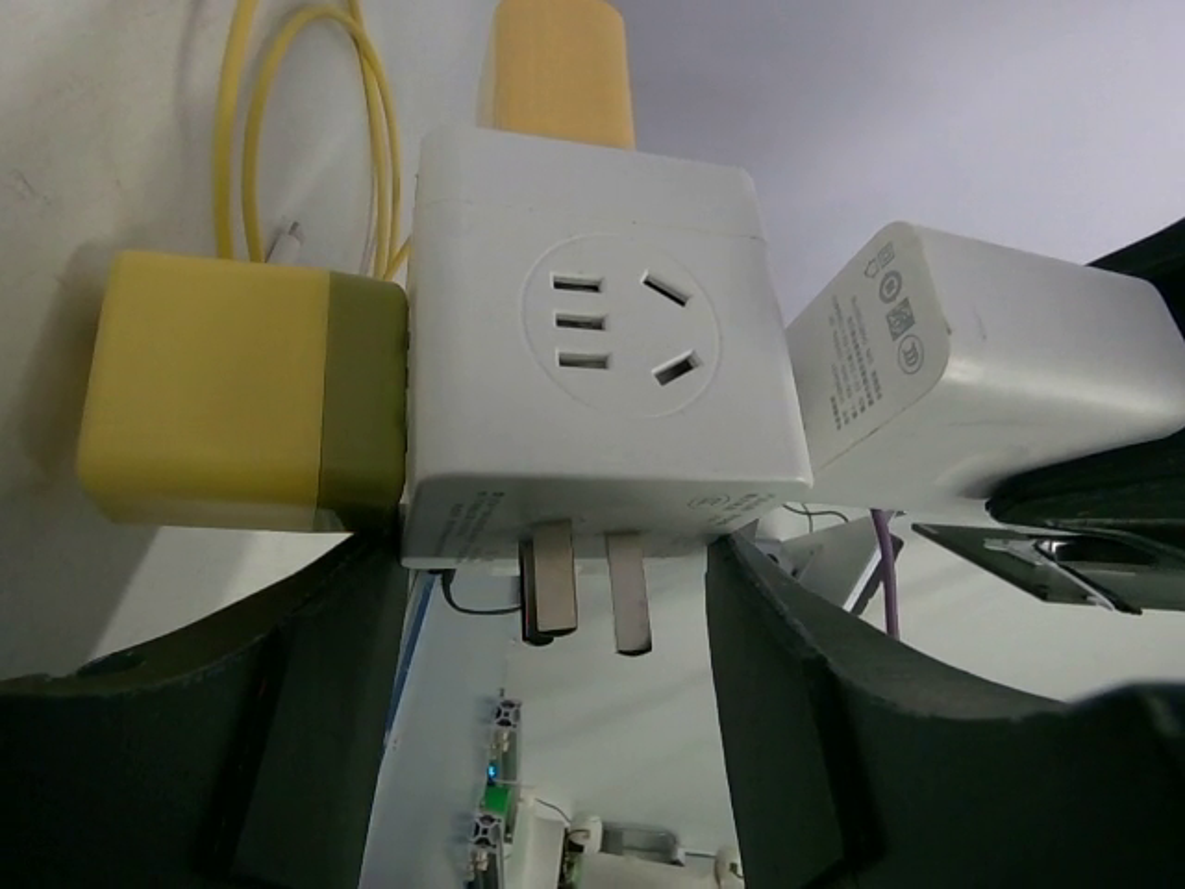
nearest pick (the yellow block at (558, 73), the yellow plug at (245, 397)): the yellow plug
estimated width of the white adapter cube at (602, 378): 5.6 cm
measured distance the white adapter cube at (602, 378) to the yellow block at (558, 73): 6.8 cm
